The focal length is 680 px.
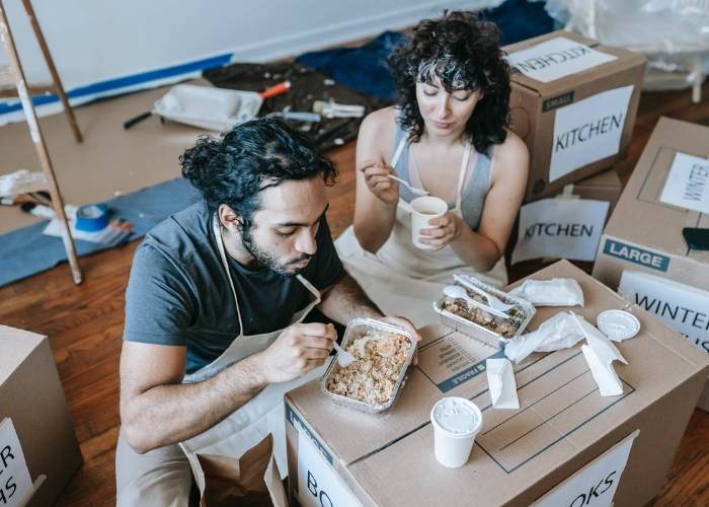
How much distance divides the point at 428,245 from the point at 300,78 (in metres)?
2.12

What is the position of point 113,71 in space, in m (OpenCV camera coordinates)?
(-1.15, -0.87, 3.28)

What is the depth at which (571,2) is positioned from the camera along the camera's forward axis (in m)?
3.20

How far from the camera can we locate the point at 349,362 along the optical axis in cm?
123

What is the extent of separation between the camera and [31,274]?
2.33m

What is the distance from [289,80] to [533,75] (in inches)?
67.3

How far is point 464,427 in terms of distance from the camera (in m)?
1.05

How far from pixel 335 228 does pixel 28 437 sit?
4.45 feet

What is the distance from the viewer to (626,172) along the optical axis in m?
2.83

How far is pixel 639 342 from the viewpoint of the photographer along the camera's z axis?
4.28 feet

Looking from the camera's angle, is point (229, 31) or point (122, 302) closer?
point (122, 302)

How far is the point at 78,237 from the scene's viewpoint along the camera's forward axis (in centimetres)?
249

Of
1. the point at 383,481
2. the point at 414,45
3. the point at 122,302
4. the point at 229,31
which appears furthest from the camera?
the point at 229,31

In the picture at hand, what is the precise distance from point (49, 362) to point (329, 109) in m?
1.97

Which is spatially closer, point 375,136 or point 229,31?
point 375,136

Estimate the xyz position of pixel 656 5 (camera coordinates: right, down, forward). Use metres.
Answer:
(1.39, -1.14, 3.14)

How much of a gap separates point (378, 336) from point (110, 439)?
2.98 feet

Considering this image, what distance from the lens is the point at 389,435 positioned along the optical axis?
112 cm

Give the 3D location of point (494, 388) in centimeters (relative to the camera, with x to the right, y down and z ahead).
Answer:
(24, 24, 119)

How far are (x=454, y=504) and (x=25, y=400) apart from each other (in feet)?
3.12

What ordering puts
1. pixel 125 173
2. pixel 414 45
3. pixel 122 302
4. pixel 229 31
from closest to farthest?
pixel 414 45 → pixel 122 302 → pixel 125 173 → pixel 229 31

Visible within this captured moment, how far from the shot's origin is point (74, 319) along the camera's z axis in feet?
7.11
